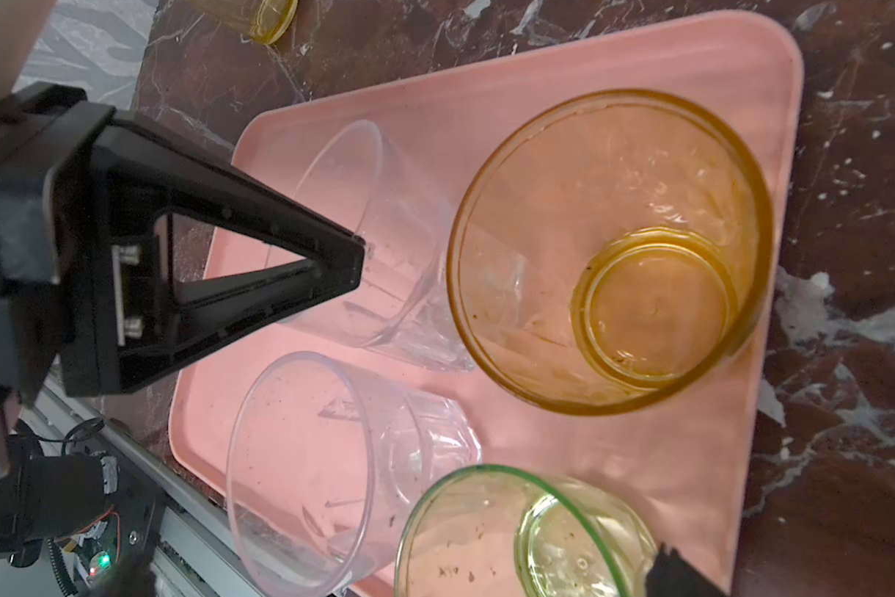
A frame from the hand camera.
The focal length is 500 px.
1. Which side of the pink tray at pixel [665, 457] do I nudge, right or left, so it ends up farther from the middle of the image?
Left.
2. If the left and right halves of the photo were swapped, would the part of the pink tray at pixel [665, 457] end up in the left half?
Yes.
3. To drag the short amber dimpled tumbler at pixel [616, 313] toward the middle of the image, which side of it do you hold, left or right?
Left.
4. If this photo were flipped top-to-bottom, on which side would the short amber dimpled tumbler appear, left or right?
Right.
